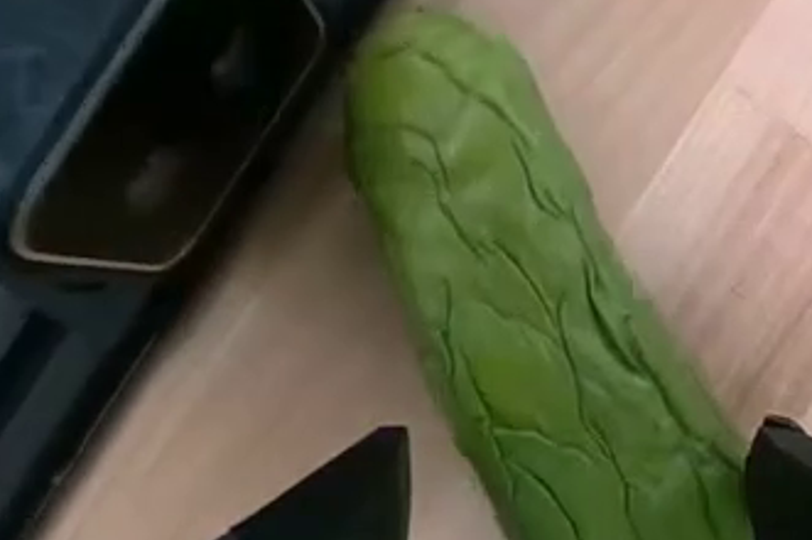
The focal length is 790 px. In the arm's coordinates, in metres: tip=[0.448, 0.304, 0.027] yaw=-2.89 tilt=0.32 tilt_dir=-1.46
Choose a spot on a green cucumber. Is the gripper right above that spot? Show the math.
Green cucumber: at (565, 428)
Where the gripper would land: (595, 461)
Error right in the picture ≈ -0.005 m
Error up in the picture ≈ 0.006 m
Picture right, in the arm's axes = (cos(yaw), sin(yaw)) = (cos(-2.89), sin(-2.89)) = (-0.969, -0.249)
Picture up, in the arm's axes = (-sin(yaw), cos(yaw)) = (0.249, -0.969)
Move = error right * picture right + error up * picture up = -0.005 * (-0.969, -0.249) + 0.006 * (0.249, -0.969) = (0.006, -0.005) m
Target = tip + move = (0.448, 0.304) + (0.006, -0.005) = (0.454, 0.299) m
Length of the move = sqrt(0.006^2 + (-0.005)^2) = 0.008 m
Lined up (within 0.02 m)? 0.008 < 0.02, so yes
